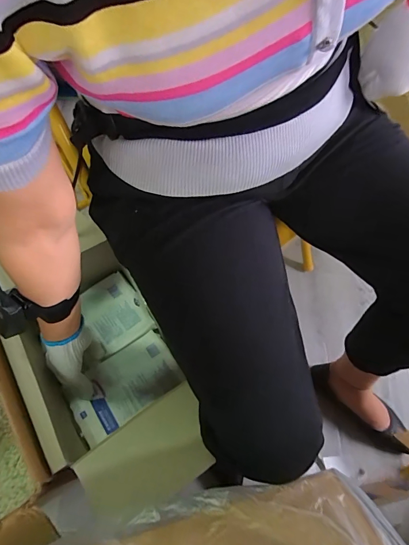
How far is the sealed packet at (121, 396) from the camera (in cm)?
60.7
